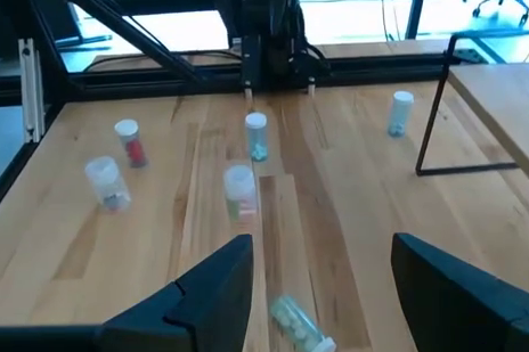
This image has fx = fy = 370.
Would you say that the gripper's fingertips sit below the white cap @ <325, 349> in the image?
no
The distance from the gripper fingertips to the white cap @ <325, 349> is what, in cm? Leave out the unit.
22
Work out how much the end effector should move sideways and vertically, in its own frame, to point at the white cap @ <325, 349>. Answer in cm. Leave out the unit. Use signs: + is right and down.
1, 17
